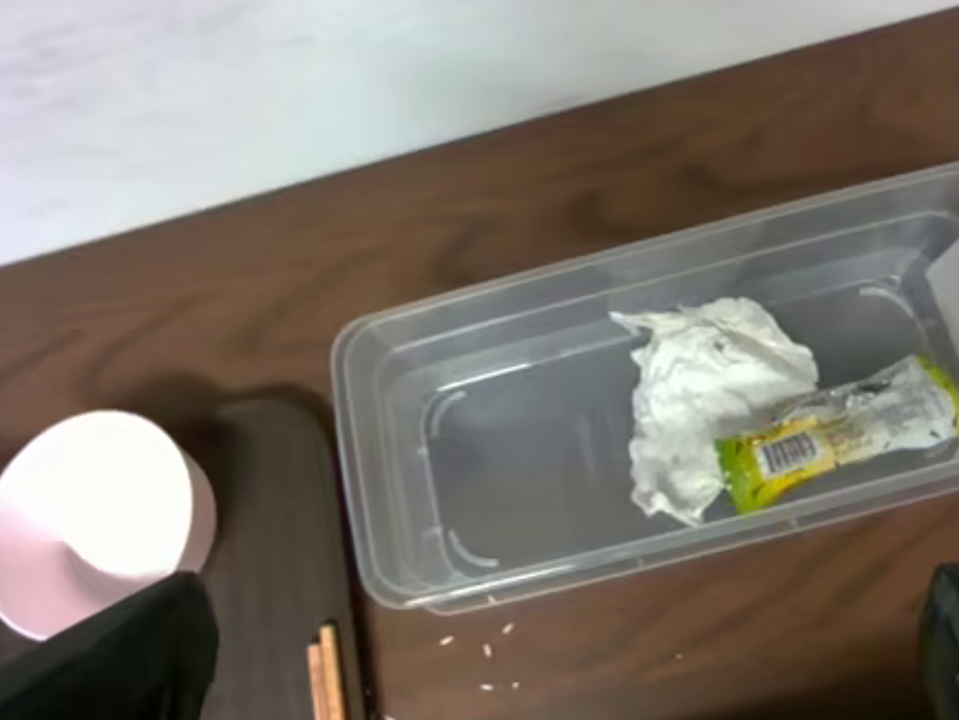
Q: What lateral correction lines the TCP up with the white tissue seen at x=723, y=365?
A: right by 8.8 centimetres
Q: Where is the small white bowl seen at x=100, y=509 left-right relative to the gripper fingers, and how far?
A: left by 26.4 centimetres
Q: please estimate depth for the small white bowl seen at x=100, y=509
A: 41.2 centimetres
